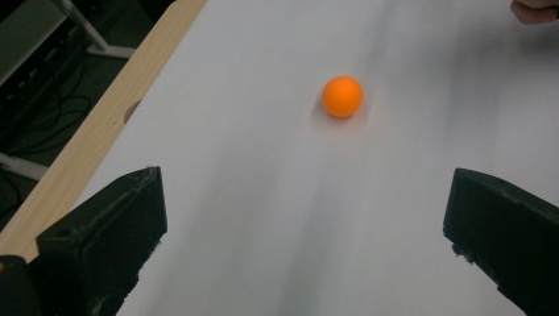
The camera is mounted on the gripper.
The physical width of the orange ball at pixel column 342, row 94 comes out to 3.9 cm.
Relative to the camera, the orange ball at pixel column 342, row 94 sits at a depth of 26.8 cm.
